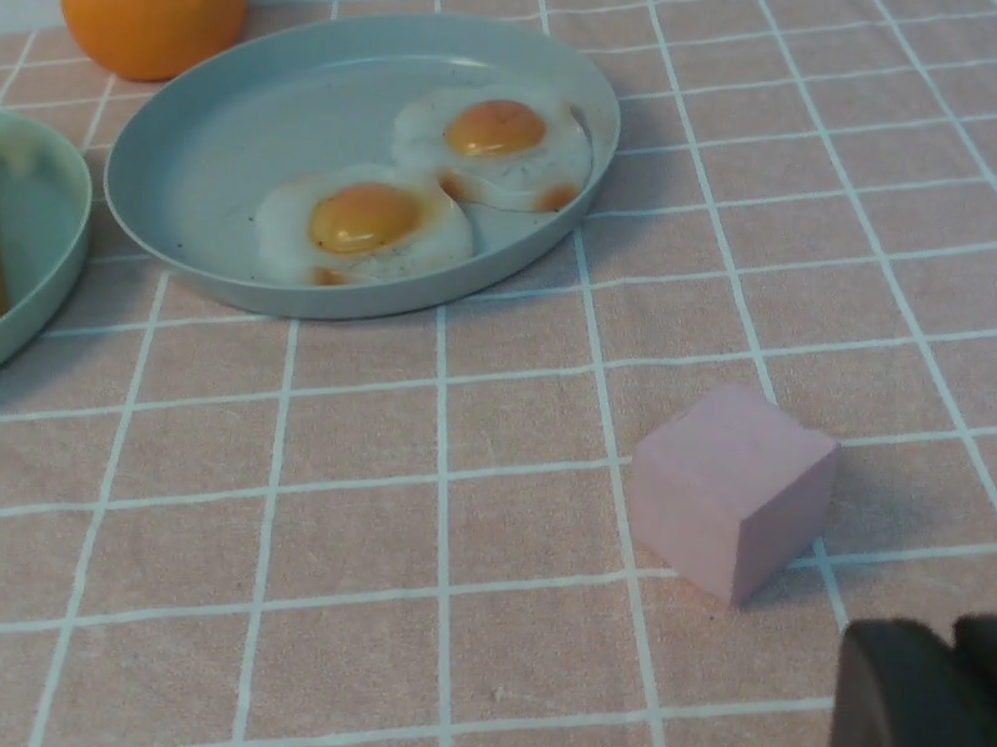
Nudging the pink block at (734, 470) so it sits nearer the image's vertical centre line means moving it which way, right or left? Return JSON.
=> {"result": "left"}
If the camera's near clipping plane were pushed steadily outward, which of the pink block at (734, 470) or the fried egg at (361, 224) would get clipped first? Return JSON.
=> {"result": "the pink block"}
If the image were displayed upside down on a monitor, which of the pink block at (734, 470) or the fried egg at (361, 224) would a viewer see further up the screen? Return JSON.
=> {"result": "the pink block"}
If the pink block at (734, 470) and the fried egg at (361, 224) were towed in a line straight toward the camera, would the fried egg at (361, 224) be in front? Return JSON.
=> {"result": "no"}
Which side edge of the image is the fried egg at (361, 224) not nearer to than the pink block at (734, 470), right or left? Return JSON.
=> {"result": "right"}
